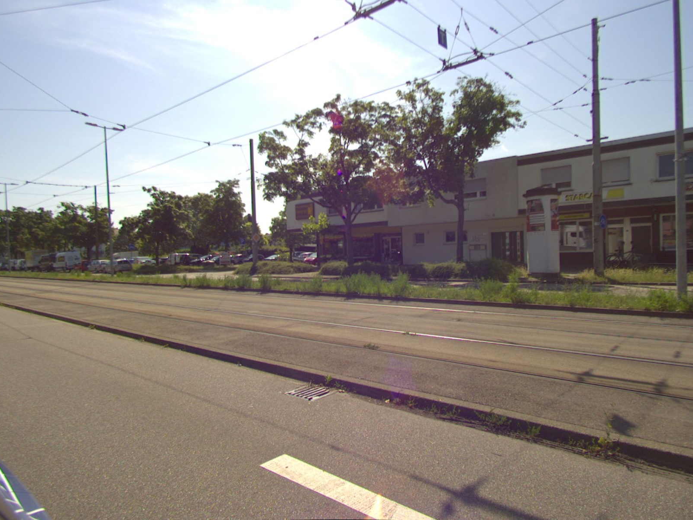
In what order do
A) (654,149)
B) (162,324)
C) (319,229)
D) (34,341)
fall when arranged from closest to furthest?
(34,341) → (162,324) → (654,149) → (319,229)

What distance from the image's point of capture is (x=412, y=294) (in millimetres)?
12879

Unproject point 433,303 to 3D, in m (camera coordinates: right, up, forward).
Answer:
(2.38, -1.15, 11.87)

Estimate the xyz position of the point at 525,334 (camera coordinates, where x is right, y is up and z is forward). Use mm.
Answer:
(3006, -1210, 7288)

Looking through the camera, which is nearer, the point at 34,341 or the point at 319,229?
the point at 34,341

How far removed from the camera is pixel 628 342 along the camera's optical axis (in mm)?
6442

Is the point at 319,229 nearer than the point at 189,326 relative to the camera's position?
No

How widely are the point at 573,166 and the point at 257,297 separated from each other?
2017 cm

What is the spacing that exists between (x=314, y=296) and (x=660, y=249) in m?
21.1

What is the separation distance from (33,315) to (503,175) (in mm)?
25533

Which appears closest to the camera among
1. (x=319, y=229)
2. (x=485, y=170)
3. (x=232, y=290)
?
(x=232, y=290)

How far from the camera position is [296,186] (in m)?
27.6

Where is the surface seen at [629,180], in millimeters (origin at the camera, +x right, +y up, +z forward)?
(17647, 4807, 27044)

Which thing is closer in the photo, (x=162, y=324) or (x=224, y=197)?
(x=162, y=324)

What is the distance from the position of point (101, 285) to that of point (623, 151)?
102ft

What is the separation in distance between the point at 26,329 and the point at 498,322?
421 inches

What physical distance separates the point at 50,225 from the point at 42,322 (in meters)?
70.9

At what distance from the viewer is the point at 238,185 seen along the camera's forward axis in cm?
4952

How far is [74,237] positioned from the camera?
57.8m

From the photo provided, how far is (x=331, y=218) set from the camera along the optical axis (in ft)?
125

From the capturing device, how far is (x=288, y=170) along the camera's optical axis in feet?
96.6

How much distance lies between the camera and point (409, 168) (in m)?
22.4

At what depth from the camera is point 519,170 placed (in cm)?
2731
